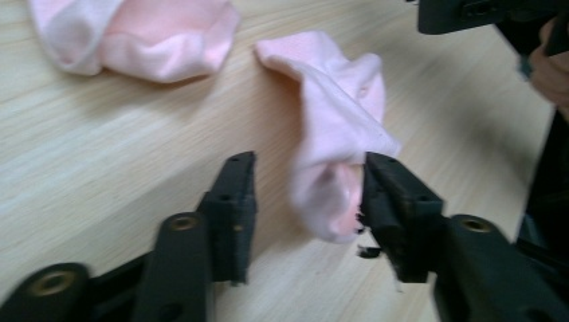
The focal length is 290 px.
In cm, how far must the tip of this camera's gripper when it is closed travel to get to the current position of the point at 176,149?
5.9

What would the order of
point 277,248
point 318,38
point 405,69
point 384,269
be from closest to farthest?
point 277,248 < point 384,269 < point 318,38 < point 405,69

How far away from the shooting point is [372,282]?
0.475ft

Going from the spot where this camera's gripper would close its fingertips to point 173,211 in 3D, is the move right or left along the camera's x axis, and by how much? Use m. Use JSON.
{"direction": "left", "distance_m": 0.054}

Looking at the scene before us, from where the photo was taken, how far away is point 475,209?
20.5cm

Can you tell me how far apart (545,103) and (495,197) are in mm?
213

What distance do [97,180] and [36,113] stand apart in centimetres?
3.3

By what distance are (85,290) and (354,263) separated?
0.388 ft

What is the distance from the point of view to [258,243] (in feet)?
0.41

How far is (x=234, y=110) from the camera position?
14.5cm

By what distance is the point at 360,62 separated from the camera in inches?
7.26

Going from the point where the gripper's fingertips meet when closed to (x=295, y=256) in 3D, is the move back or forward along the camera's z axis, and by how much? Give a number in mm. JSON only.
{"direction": "forward", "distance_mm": 18}

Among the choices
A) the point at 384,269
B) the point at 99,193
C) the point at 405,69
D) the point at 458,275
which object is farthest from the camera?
the point at 405,69

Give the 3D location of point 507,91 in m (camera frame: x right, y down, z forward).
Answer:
(0.238, -0.074, 0.308)

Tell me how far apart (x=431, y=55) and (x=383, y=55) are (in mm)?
69

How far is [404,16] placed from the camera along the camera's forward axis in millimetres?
265

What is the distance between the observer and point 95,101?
0.12 meters

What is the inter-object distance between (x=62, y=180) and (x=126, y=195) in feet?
0.07

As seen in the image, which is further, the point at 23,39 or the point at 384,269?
the point at 384,269

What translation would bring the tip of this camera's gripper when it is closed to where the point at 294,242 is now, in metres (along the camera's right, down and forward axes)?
(-0.005, 0.030, 0.020)

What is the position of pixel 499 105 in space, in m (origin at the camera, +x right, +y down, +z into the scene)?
(0.214, -0.056, 0.288)

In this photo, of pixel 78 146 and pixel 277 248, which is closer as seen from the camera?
pixel 78 146

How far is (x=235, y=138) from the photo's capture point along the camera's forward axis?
140 mm

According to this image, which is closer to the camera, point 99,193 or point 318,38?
point 99,193

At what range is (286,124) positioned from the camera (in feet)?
0.52

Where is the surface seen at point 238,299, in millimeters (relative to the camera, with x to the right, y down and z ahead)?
(-18, 55, 114)

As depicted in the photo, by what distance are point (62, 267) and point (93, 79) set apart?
3.58 inches
